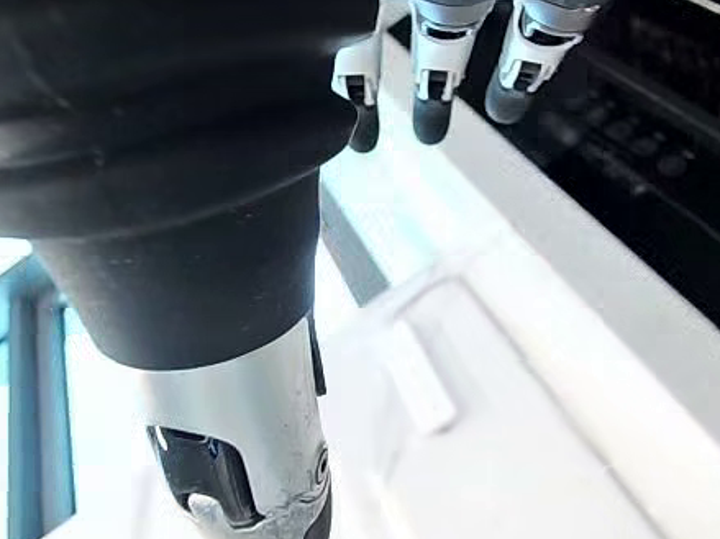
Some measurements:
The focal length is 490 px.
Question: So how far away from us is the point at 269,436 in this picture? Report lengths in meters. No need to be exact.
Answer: 0.07 meters

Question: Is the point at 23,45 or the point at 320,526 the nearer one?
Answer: the point at 23,45

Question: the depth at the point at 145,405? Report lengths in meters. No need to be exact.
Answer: 0.07 meters

